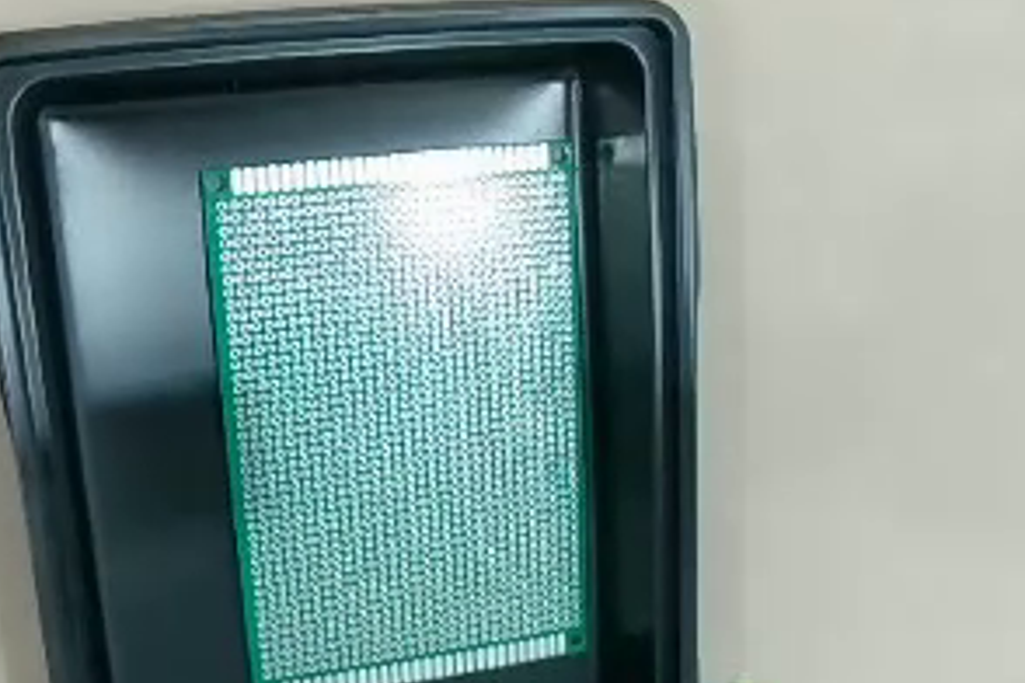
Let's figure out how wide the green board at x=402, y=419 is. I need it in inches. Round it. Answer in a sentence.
The real width of the green board at x=402, y=419 is roughly 3 in.

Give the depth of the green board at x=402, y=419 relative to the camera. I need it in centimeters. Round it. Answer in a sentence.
From the viewpoint of this photo, the green board at x=402, y=419 is 27 cm away.

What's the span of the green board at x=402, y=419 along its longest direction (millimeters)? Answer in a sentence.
The real-world length of the green board at x=402, y=419 comes to approximately 118 mm.

